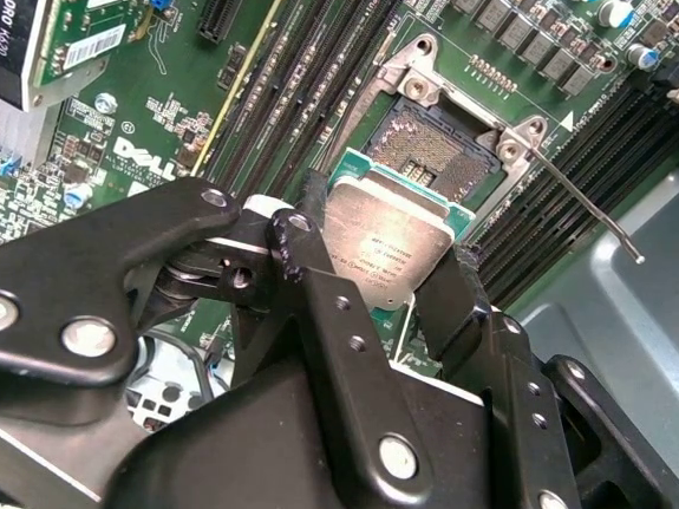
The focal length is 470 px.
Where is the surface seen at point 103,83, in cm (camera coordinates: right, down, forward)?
(-9.0, -6.6, 18.0)

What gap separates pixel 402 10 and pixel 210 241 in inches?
4.49

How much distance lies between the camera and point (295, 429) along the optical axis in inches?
2.67

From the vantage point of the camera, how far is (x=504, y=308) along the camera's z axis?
23.4cm

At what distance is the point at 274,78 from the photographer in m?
0.175

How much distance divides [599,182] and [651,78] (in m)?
0.045

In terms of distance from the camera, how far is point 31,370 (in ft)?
0.185

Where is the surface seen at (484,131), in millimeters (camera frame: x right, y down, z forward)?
(58, -49, 185)

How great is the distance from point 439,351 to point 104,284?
0.287 feet

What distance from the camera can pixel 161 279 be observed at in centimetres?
10.1

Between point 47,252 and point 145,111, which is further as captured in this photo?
point 145,111

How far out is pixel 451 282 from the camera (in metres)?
0.136

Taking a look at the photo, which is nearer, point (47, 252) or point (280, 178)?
point (47, 252)

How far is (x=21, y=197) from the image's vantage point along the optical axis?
0.682 feet

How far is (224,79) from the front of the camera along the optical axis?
17.8 cm

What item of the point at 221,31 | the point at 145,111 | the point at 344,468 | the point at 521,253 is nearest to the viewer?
the point at 344,468

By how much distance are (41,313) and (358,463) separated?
0.152ft

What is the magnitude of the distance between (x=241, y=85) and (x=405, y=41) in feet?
0.208

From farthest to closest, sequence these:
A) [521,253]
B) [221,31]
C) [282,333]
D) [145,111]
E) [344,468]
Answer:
[521,253]
[145,111]
[221,31]
[282,333]
[344,468]

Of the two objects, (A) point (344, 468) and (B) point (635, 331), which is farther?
(B) point (635, 331)

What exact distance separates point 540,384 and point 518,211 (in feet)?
0.393

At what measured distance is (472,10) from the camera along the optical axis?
0.160 m

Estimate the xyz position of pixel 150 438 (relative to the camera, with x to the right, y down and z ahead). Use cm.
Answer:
(-2.5, 2.4, 6.1)
